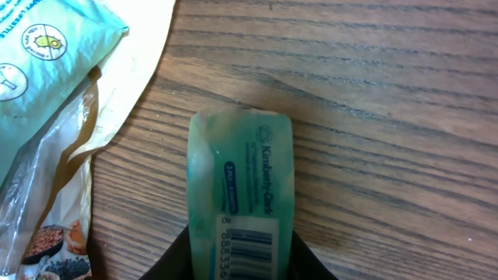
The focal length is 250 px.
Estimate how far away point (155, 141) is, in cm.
12.0
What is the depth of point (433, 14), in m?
0.097
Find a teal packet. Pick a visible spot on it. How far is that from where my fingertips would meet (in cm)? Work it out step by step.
Where the fingertips would meet: at (246, 231), depth ≈ 9.5 cm
Teal packet: at (241, 158), depth ≈ 6.4 cm
Forward = object depth - fingertip depth = 6.4 - 9.5 = -3.1 cm
Right of the fingertips ≈ -0.1 cm
Down from the fingertips ≈ -3.0 cm
Distance = √(forward² + right² + down²) = √((-3.1)² + (-0.1)² + (-3.0)²) = 4.3 cm
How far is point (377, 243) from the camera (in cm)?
10.4
